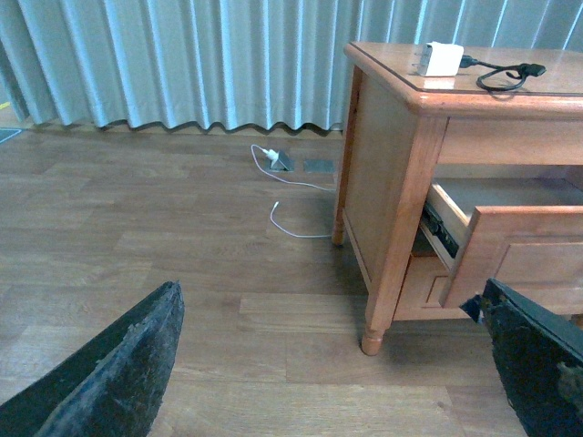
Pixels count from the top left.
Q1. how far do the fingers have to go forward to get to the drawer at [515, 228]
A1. 0.254 meters.

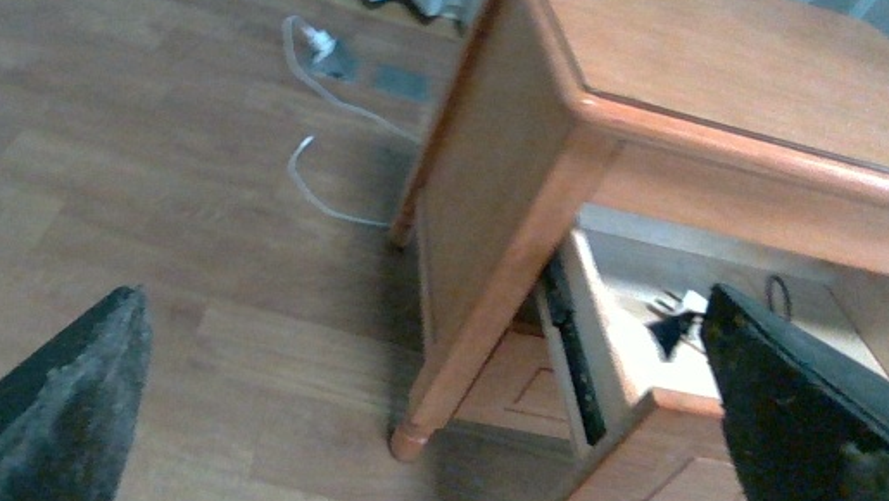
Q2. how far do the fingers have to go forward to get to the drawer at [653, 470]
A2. 0.201 meters.

